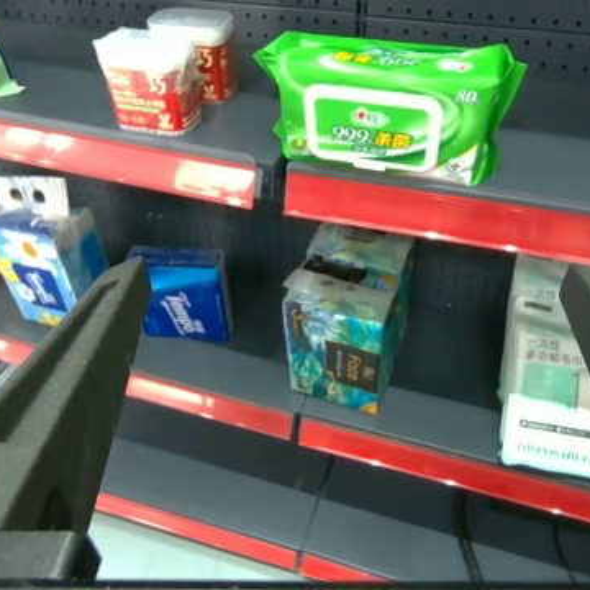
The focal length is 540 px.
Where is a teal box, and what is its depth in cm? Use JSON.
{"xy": [45, 246], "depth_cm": 72.8}
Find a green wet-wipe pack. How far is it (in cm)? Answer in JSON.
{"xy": [394, 107], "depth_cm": 42.3}
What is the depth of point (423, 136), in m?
0.435
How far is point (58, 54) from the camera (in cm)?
68.2
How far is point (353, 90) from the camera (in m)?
0.425
